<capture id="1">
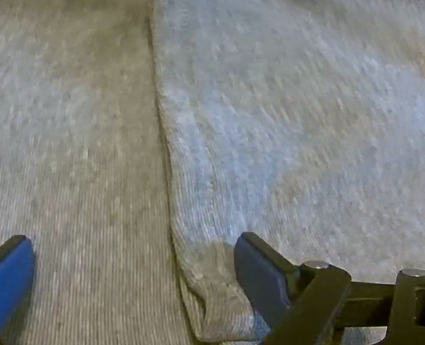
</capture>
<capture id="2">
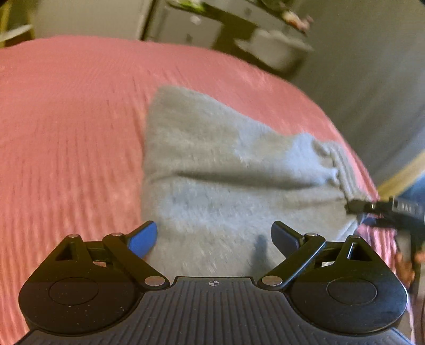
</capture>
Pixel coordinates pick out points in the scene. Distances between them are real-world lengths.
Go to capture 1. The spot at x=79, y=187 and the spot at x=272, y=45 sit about 4.8 inches from each other.
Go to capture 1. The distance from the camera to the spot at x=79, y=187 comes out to 6.3 inches.
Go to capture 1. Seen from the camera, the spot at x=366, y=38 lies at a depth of 9.6 inches.
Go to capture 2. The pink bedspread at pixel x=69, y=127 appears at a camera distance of 6.9 inches.
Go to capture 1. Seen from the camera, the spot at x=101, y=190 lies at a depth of 6.4 inches.
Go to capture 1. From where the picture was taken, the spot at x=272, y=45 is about 8.7 inches away.
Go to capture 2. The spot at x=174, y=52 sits 15.2 inches from the camera.
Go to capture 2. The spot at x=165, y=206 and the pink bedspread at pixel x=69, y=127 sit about 5.9 inches from each other.
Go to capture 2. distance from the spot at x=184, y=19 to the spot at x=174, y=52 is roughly 39.4 inches
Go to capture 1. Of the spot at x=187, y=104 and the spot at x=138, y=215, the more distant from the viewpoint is the spot at x=187, y=104.
